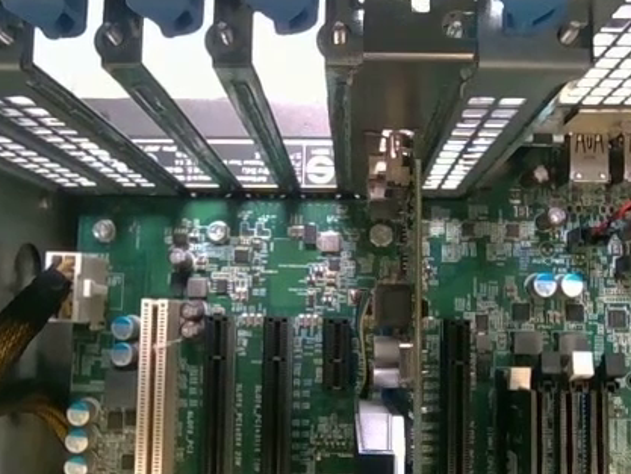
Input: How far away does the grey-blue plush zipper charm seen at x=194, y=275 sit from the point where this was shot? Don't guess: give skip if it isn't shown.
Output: skip
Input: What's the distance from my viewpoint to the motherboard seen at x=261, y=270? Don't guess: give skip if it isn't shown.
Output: 214 millimetres
